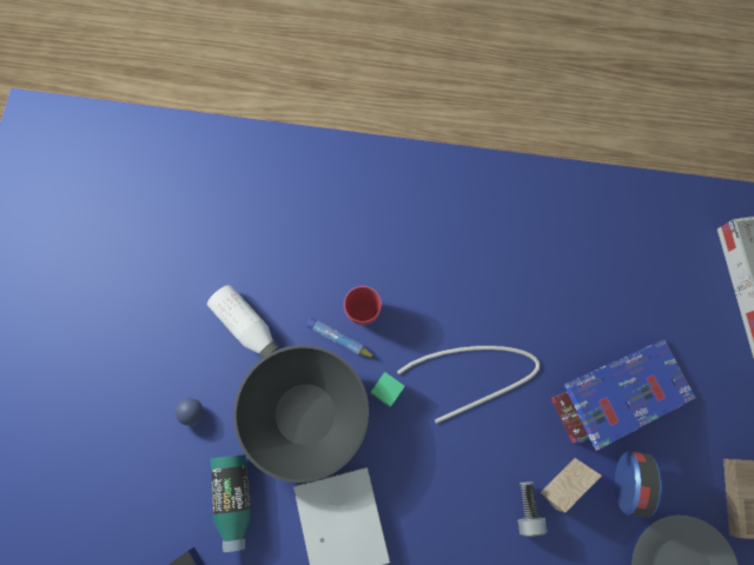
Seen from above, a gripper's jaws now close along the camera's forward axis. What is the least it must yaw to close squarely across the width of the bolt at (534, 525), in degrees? 85
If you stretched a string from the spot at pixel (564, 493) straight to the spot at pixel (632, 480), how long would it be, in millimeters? 92
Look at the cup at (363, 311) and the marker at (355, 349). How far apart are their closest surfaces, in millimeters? 24
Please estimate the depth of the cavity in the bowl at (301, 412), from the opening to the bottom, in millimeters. 62
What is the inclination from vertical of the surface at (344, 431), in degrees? 39
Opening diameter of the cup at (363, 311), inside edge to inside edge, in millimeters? 51
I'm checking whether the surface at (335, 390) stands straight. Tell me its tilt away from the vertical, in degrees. 41
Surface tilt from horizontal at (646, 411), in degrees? 22
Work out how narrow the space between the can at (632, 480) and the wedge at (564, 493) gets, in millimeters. 35
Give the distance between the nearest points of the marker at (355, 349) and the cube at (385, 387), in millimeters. 27
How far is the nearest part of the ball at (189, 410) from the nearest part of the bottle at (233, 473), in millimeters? 55
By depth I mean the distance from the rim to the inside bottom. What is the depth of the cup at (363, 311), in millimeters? 56
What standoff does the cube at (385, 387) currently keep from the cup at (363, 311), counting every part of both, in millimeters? 75
